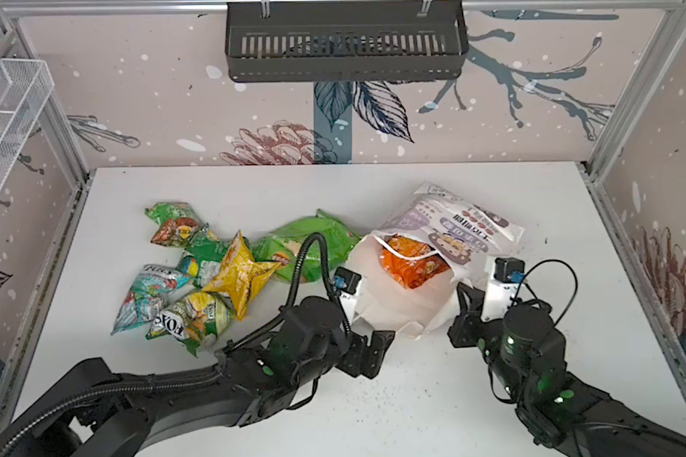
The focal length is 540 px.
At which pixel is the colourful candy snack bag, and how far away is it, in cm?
(145, 297), 95.0 cm
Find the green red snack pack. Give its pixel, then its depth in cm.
(177, 223), 105.6 cm
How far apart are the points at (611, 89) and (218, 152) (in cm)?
84.8
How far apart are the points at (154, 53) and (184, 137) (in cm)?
20.8
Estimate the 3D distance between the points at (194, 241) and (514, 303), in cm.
58.6
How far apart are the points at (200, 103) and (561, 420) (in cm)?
87.2
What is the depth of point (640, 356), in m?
0.940
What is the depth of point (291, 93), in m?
1.121
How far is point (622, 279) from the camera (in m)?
1.048
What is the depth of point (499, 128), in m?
1.202
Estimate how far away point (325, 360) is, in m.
0.726
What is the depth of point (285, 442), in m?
0.855
